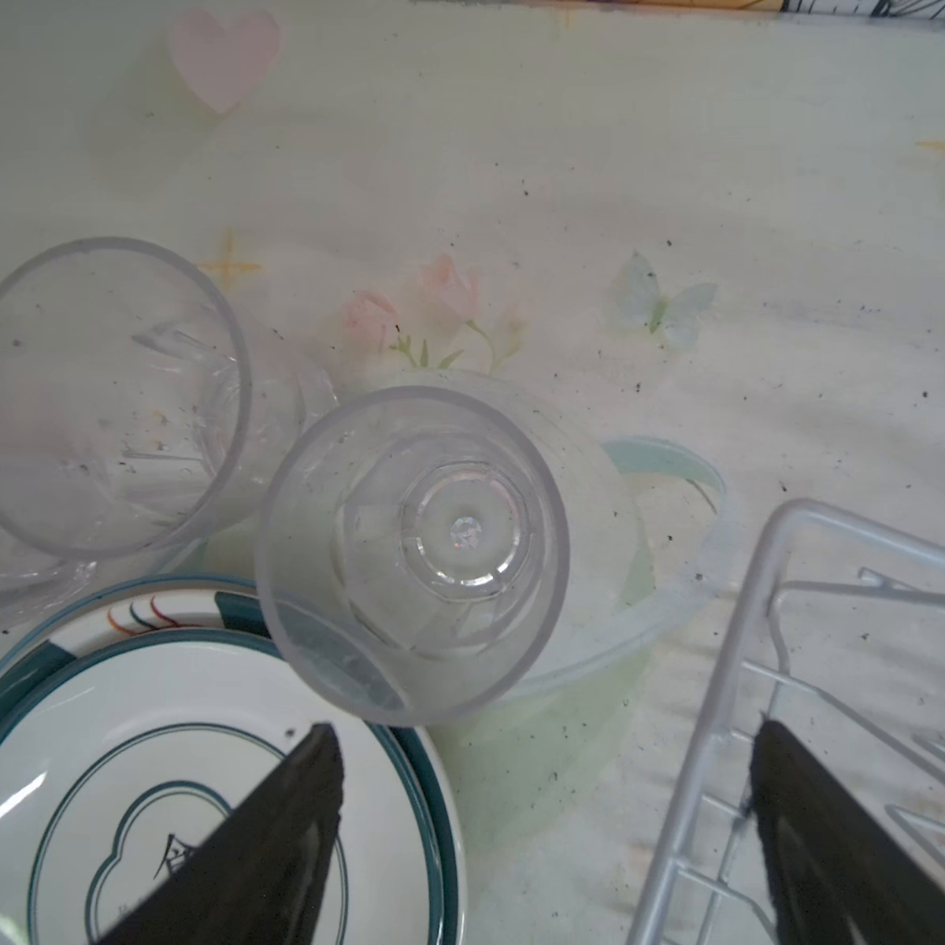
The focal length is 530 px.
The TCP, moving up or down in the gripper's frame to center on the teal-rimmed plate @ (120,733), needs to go 8.8 centimetres down.
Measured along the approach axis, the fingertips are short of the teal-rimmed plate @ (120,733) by 7.4 centimetres.
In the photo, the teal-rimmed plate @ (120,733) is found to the left of the gripper.
